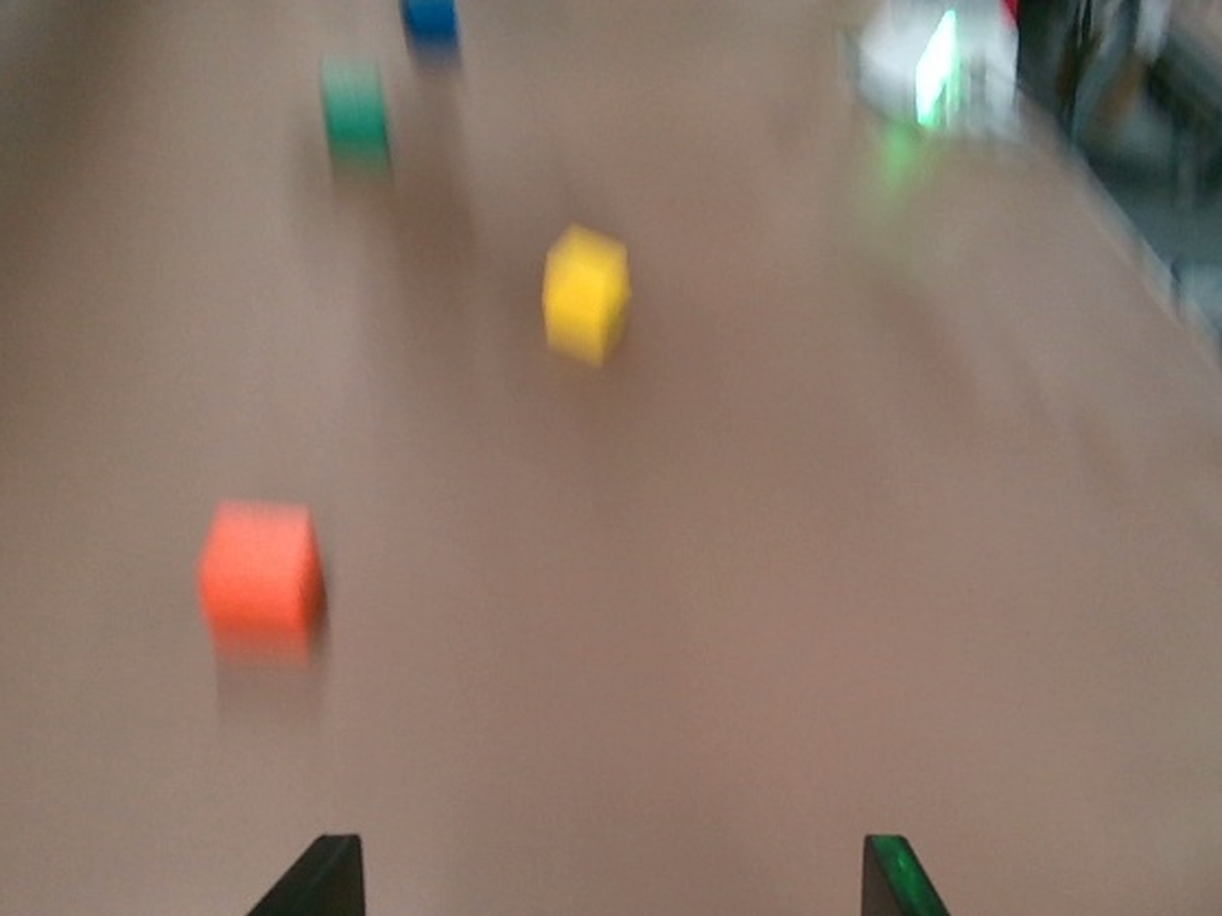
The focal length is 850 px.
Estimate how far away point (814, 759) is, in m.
0.509
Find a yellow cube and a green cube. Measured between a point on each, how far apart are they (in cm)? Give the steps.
Yellow cube: pixel (586, 263), depth ≈ 67.3 cm
Green cube: pixel (353, 97), depth ≈ 77.0 cm
Offset in the image plane ≈ 29.1 cm
Depth offset = 77.0 - 67.3 = 9.7 cm
Distance = √(offset in the image plane² + depth offset²) = √(29.1² + 9.7²) = 30.7 cm
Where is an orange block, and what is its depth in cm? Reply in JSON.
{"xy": [261, 567], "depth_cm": 45.2}
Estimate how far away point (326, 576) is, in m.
0.513
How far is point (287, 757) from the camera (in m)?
0.443
